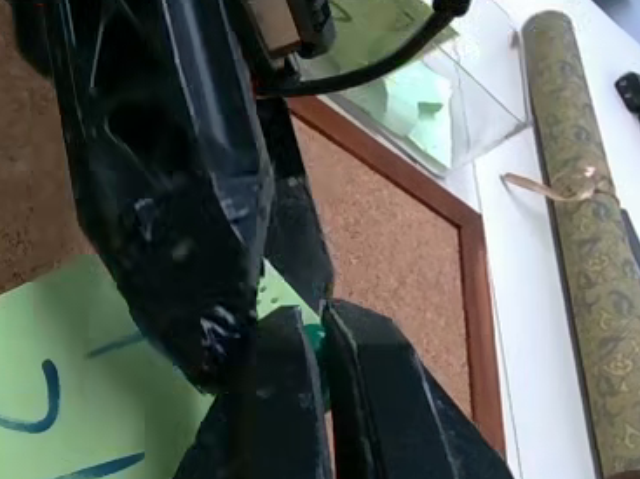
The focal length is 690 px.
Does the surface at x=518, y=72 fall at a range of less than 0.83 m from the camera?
yes
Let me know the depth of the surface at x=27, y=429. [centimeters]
approx. 10 cm
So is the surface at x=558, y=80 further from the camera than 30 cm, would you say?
yes
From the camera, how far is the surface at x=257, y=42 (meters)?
approx. 0.13 m
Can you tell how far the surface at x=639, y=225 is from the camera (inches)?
approx. 22 in
